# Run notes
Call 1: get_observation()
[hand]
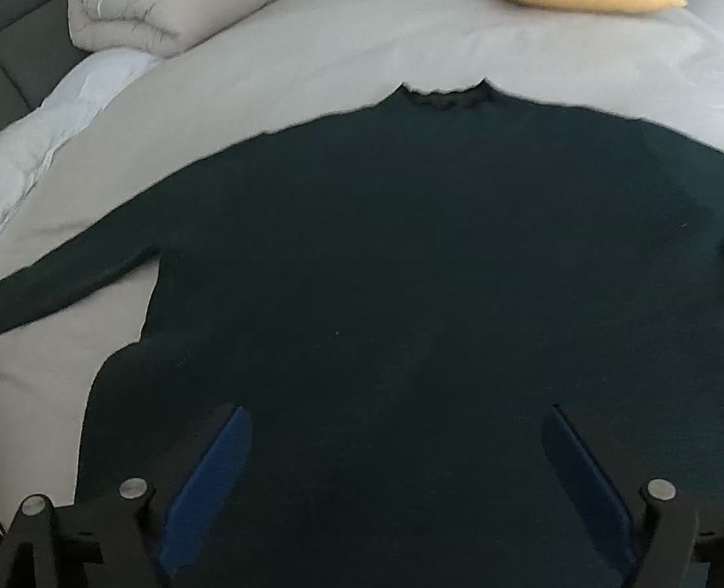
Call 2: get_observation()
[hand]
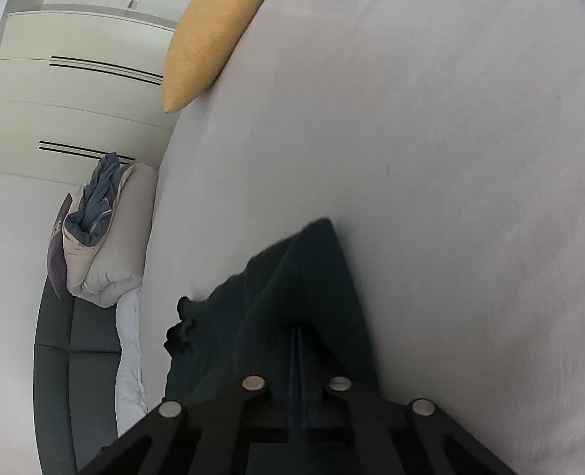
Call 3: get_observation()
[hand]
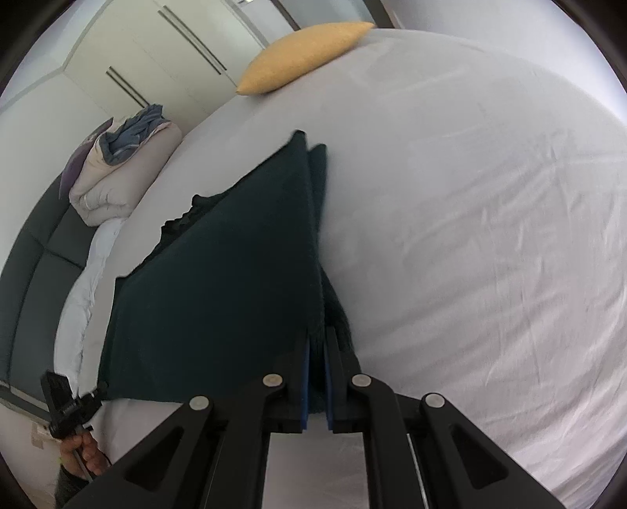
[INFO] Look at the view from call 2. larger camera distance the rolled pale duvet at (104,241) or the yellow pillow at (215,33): The rolled pale duvet.
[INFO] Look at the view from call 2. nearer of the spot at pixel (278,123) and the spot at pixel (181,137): The spot at pixel (278,123).
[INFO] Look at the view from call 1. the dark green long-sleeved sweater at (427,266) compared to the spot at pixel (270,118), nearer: The dark green long-sleeved sweater at (427,266).
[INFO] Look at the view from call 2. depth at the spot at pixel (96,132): 150.8 cm.
